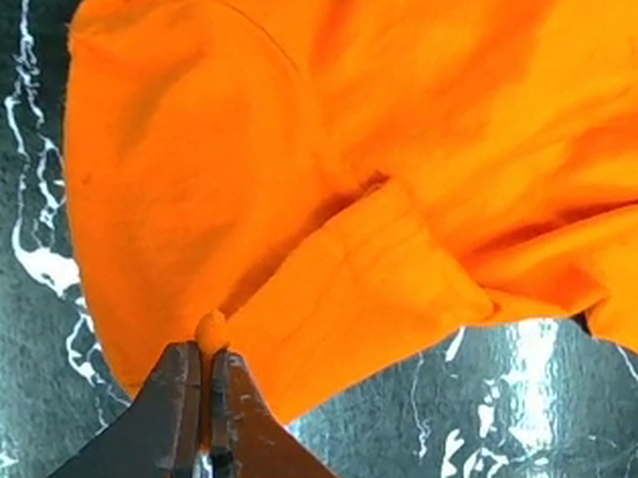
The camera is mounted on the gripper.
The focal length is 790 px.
Query: How far does pixel column 98, row 424 lie from the point of view of this shot? No need to be exact. Use a full sentence.
Result: The scene depth at pixel column 98, row 424 is 32 centimetres.
Query: From this vantage point, how far off is pixel column 375, row 102? No need to be exact. Use a full sentence.
Result: The range from the camera to pixel column 375, row 102 is 32 centimetres.
Query: Measure pixel column 375, row 102 to pixel column 391, row 302, straight line. No need to be exact. Use a full sentence.
Result: Pixel column 375, row 102 and pixel column 391, row 302 sit about 8 centimetres from each other.
Query: Tell me the distance from the viewpoint to pixel column 333, row 19. No need to be exact. Use a full sentence.
Result: From where the picture was taken, pixel column 333, row 19 is about 32 centimetres away.
Query: Report the depth value at pixel column 53, row 122. No need to be exact. Use a full sentence.
Result: Along the camera's viewing axis, pixel column 53, row 122 is 30 centimetres out.
